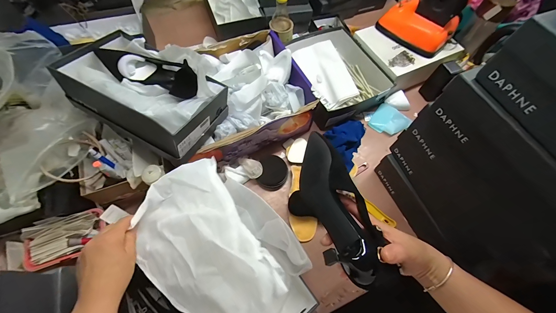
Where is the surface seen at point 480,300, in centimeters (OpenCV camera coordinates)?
(27.3, 19.4, 32.2)

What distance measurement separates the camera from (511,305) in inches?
12.33

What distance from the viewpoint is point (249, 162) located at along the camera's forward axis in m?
0.651

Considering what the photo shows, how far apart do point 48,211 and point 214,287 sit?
0.422 m

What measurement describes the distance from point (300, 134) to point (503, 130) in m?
0.489

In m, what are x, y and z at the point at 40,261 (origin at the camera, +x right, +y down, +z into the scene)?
(-0.524, 0.232, 0.527)

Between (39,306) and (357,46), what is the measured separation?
0.964m

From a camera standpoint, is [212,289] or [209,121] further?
[209,121]

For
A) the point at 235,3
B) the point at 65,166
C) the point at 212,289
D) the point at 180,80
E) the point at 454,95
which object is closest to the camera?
the point at 212,289

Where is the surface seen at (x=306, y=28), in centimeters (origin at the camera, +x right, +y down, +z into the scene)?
(11.3, -50.4, 94.0)

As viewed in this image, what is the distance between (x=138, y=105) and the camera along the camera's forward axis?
1.511ft

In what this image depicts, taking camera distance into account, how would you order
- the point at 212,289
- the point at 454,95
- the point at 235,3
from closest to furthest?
1. the point at 212,289
2. the point at 454,95
3. the point at 235,3

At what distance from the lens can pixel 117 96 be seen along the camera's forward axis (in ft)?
1.512

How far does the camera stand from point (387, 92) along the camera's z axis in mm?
728

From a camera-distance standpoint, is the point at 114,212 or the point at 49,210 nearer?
the point at 49,210

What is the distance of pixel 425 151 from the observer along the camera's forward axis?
51.2cm

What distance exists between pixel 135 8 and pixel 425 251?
2.767 feet

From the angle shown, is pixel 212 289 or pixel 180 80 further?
pixel 180 80

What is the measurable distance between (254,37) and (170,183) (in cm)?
52.1

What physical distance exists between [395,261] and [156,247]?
0.343m

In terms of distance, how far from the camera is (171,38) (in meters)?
1.127

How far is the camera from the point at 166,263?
1.183 ft

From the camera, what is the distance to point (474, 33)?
0.774 metres
